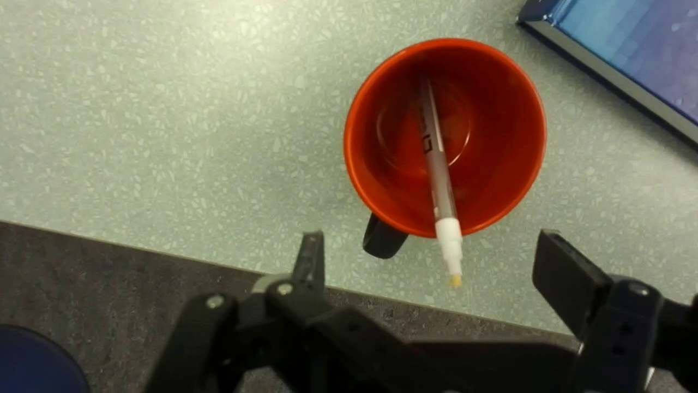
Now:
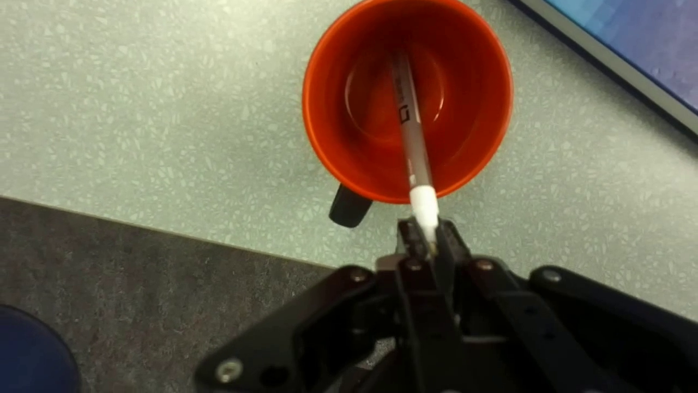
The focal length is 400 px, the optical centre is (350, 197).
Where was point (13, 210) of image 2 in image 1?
[28, 232]
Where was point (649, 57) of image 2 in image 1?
[672, 88]
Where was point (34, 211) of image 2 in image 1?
[49, 233]
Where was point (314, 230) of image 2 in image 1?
[343, 256]
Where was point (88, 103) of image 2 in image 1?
[125, 139]
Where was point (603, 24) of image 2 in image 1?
[628, 58]
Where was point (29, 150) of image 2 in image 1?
[67, 184]
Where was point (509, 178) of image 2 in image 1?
[534, 203]
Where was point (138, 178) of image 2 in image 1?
[172, 208]
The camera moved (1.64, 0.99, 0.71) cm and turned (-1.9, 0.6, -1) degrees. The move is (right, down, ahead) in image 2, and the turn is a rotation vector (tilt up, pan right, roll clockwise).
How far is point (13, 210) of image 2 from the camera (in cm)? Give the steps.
Match in image 1: (28, 232)
Lens distortion: small
Corrected for the turn = (28, 232) rotated by (1.9, -0.6, 1) degrees = (21, 213)
Shift in x = 21 − 13 = 8 px, too small to triangulate
Depth by eye ≈ 108.9 cm
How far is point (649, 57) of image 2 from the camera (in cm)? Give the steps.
Match in image 1: (672, 88)
Lens distortion: small
Corrected for the turn = (672, 88) rotated by (1.9, -0.6, 1) degrees = (670, 80)
Shift in y = 80 − 57 = 23 px
Pixels from centre = 80 − 197 = -117 px
Depth = (focal length × move down − pixels from centre × move ahead) ÷ shift = (400 × 0.99 − (-117) × 0.71) ÷ 23 = (396 − (-83.07)) ÷ 23 = 479.07 ÷ 23 = 20.8 cm
